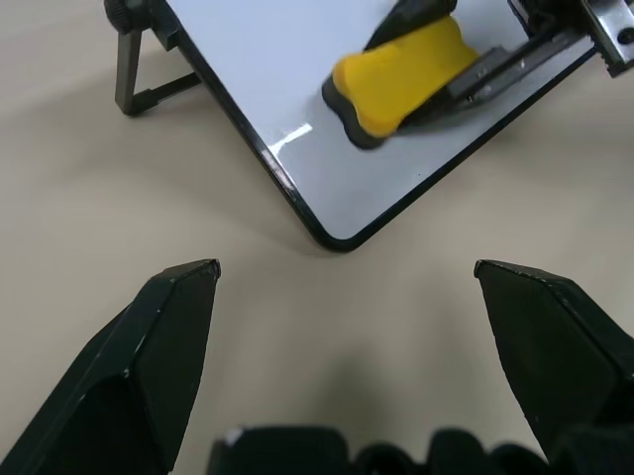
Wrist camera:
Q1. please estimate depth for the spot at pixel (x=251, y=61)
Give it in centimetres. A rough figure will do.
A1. about 15 centimetres

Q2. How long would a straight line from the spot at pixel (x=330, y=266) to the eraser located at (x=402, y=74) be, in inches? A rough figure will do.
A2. about 3 inches

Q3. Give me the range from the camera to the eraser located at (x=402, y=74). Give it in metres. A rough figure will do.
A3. about 0.15 metres

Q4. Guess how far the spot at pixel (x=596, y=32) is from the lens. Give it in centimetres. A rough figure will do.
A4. about 14 centimetres

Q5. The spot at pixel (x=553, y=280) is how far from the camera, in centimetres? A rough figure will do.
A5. about 8 centimetres

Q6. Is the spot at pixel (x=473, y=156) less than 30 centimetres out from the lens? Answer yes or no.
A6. yes

